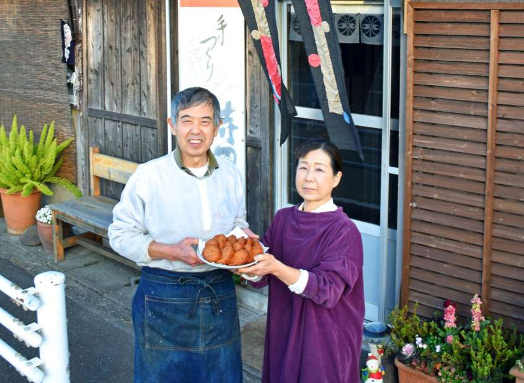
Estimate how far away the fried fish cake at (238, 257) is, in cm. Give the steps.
Opposite edges: (228, 261), (247, 261)
True span ≈ 8.3 cm
Span in pixels = 247 - 228 = 19 px
Focal length ≈ 790 px
Depth = focal length × true span / span in pixels = 790 × 8.3 / 19 = 345.1 cm
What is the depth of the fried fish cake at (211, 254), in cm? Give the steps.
Opposite edges: (202, 253), (220, 253)
True span ≈ 8.5 cm
Span in pixels = 220 - 202 = 18 px
Depth = focal length × true span / span in pixels = 790 × 8.5 / 18 = 373.1 cm
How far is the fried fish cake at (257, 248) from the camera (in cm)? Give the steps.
Opposite edges: (254, 239), (254, 257)
True span ≈ 8.0 cm
Span in pixels = 257 - 239 = 18 px
Depth = focal length × true span / span in pixels = 790 × 8.0 / 18 = 351.1 cm
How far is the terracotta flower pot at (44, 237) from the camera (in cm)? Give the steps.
Opposite edges: (44, 223), (46, 251)
True span ≈ 30.8 cm
Span in pixels = √((46 - 44)² + (251 - 223)²) = 28 px
Depth = focal length × true span / span in pixels = 790 × 30.8 / 28 = 869.0 cm
